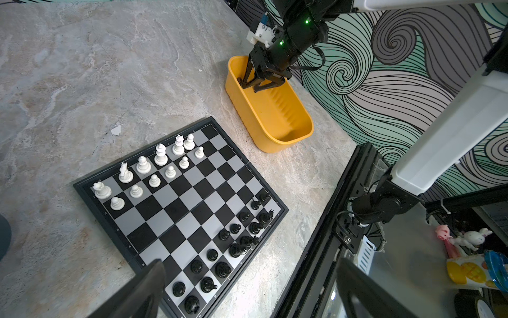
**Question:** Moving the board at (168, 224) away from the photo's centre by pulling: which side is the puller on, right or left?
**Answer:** left

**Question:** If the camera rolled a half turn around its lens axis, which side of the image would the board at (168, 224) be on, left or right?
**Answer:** right

